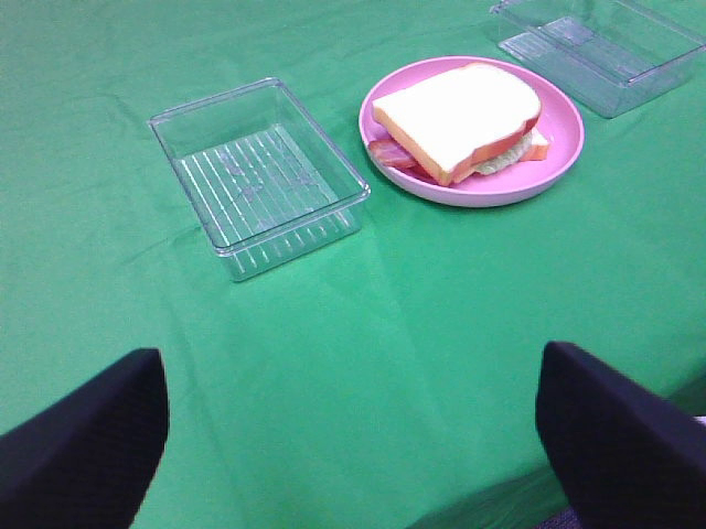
Operator: Break down the path from the hand to the bread at <461, 116> into its three gripper-frame parts.
Robot: right 10.7 centimeters; up 0.2 centimeters; forward 40.4 centimeters
